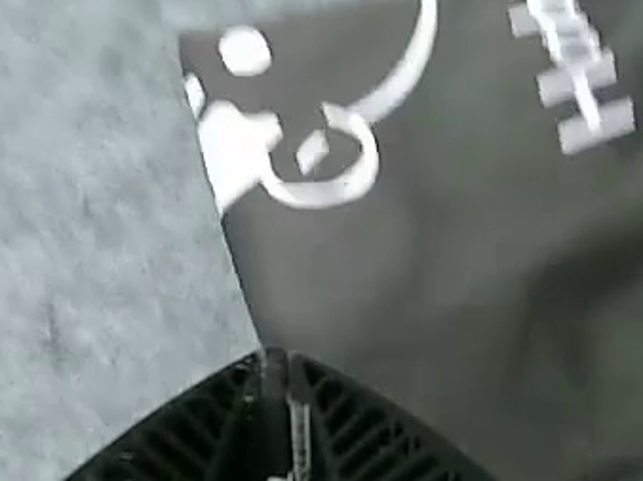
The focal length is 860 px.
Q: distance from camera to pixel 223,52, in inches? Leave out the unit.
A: 8.4
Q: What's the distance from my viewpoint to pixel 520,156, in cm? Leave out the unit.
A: 20.9
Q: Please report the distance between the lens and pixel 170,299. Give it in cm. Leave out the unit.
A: 22.1
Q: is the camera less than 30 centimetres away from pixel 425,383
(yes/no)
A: Yes.
